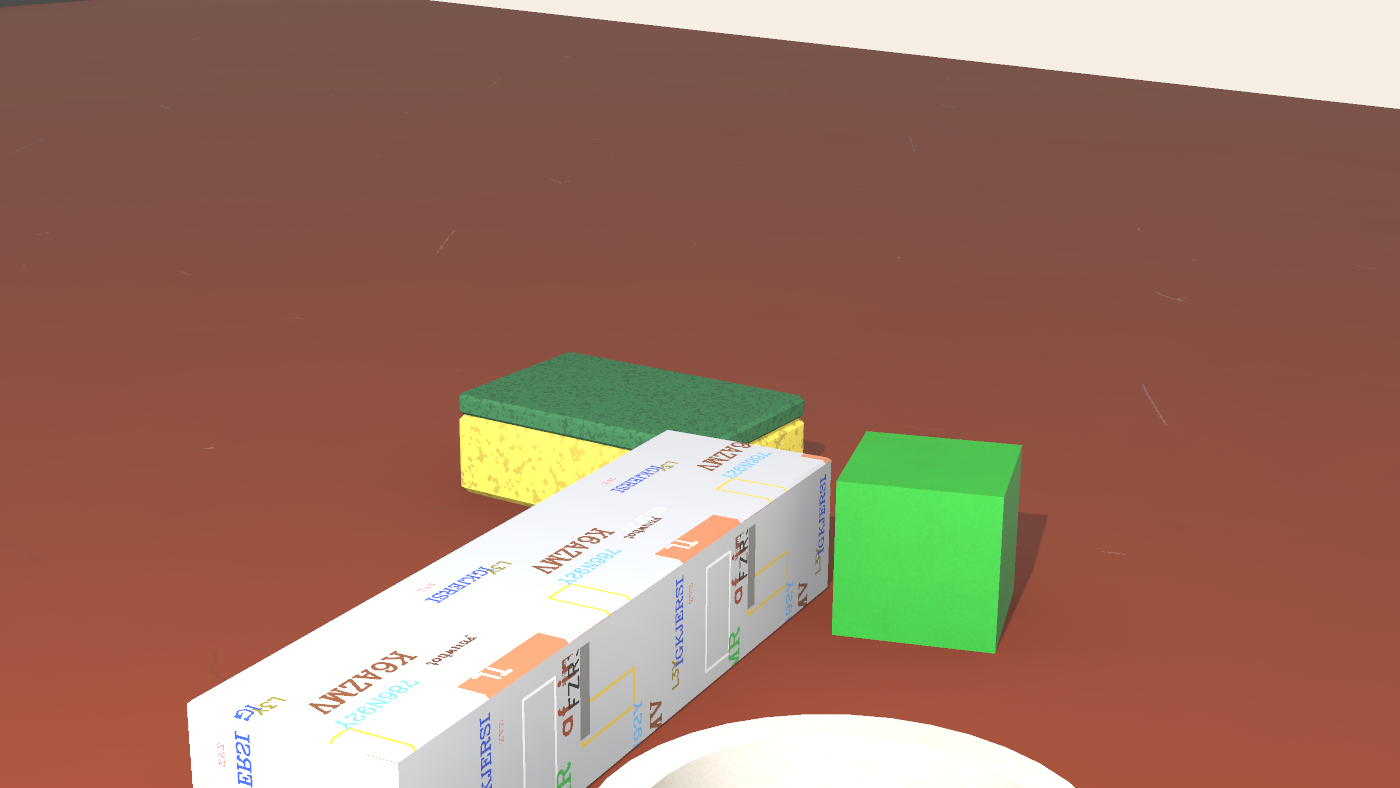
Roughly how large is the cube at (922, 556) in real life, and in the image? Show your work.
Actual size ≈ 5.4 cm
Edge pixels: (915, 643), (933, 437)
Apparent size = sqrt((933 - 915)^2 + (643 - 437)^2) = 207 px
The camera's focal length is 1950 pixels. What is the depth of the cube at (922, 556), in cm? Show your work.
Distance = focal length * actual size / apparent size = 1950 * 5.4 / 207 = 50.9 cm
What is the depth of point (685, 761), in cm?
36.5
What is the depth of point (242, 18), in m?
1.757
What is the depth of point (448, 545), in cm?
53.4
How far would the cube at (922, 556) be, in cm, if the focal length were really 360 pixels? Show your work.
Distance = focal length * actual size / apparent size = 360 * 5.4 / 207 = 9.4 cm
